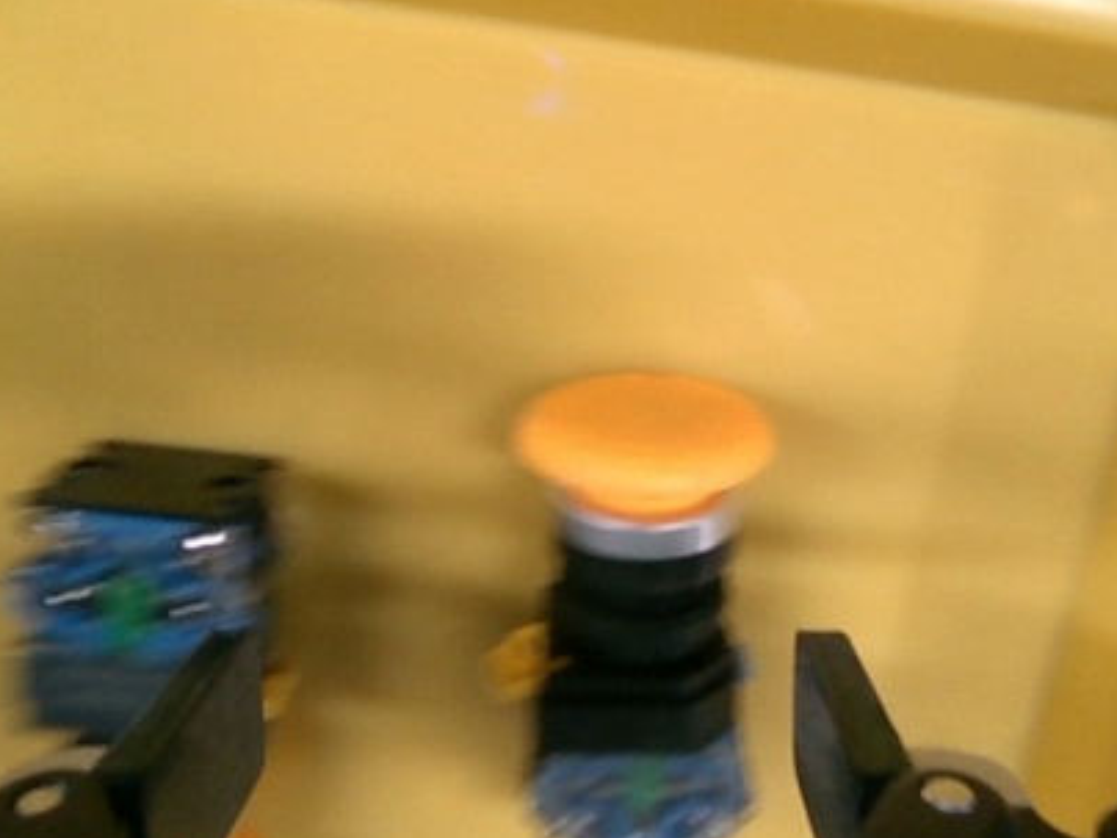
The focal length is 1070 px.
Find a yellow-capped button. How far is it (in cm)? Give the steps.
Location: (642, 446)
Edges: (515, 448), (772, 448)
Apparent span = 772 − 515 = 257 px
Actual span ≈ 4.2 cm
Distance from the camera = focal length × actual span ÷ apparent span = 1070 × 4.2 ÷ 257 = 17.5 cm
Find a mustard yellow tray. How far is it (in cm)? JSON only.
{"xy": [128, 106], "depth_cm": 17.6}
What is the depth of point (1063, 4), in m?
0.150
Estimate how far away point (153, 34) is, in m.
0.174
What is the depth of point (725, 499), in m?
0.169
